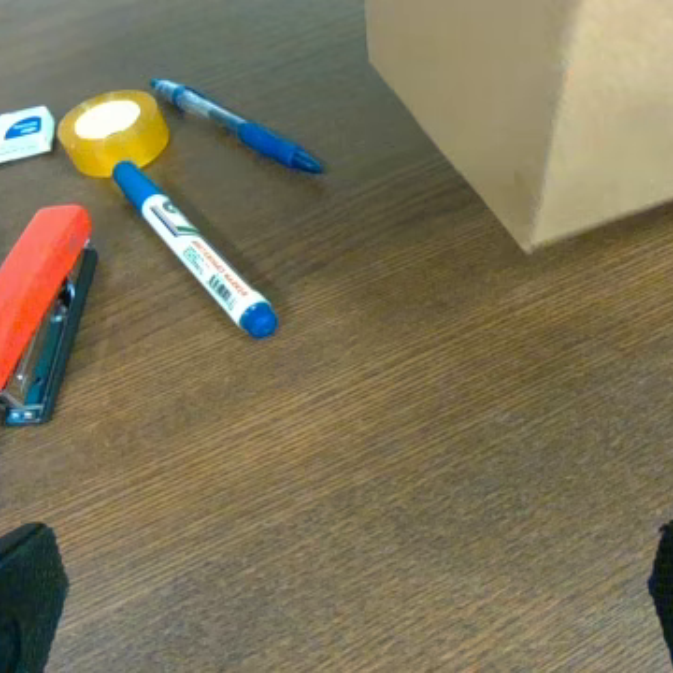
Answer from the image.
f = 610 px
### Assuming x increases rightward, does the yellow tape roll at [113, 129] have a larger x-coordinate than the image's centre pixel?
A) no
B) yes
A)

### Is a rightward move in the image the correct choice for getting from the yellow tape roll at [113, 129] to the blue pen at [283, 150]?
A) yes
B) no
A)

